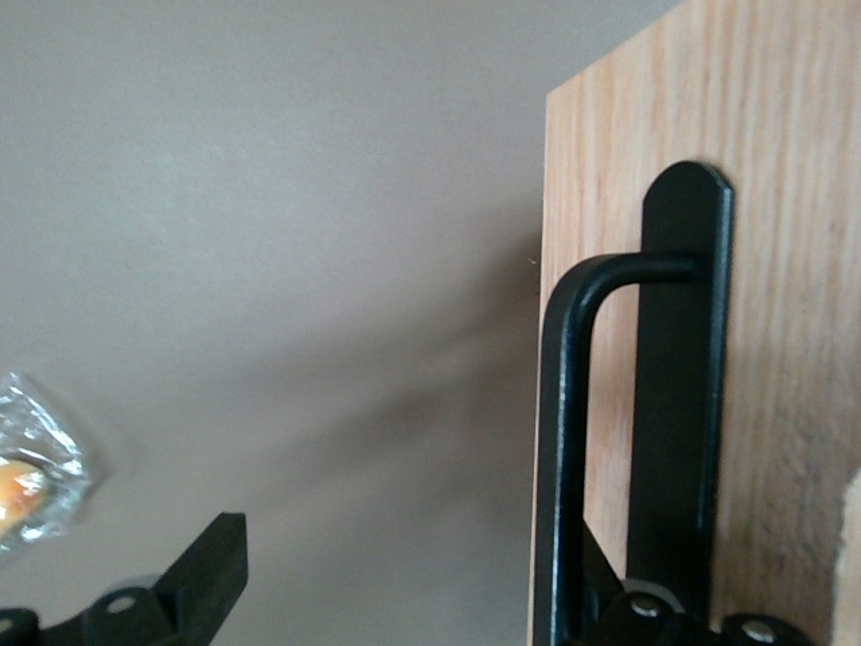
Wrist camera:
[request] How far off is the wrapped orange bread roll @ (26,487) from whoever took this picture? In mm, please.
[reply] 308 millimetres.
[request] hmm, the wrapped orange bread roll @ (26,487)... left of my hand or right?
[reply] Left.
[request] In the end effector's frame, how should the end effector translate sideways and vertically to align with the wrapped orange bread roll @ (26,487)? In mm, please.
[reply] Left: 229 millimetres, then down: 64 millimetres.
